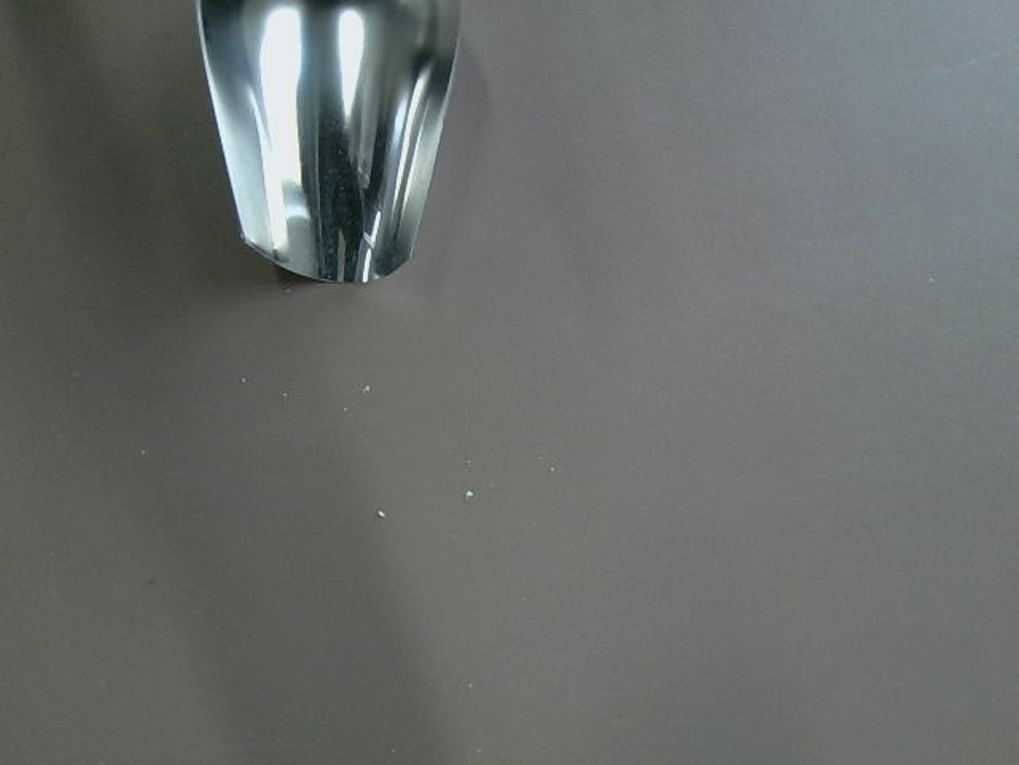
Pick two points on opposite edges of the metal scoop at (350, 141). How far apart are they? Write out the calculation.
Actual size ≈ 8.4 cm
Endpoints: (222, 141), (438, 141)
Size in the image = 438 - 222 = 216 px
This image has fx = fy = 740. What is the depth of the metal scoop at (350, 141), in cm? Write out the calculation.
Depth = focal length × actual size / size in the image = 740 × 8.4 / 216 = 28.8 cm
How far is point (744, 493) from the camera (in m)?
0.328
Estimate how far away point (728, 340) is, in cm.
32.3
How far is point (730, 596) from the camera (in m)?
0.332
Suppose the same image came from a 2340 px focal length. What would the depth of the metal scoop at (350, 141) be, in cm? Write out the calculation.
Depth = focal length × actual size / size in the image = 2340 × 8.4 / 216 = 91.0 cm
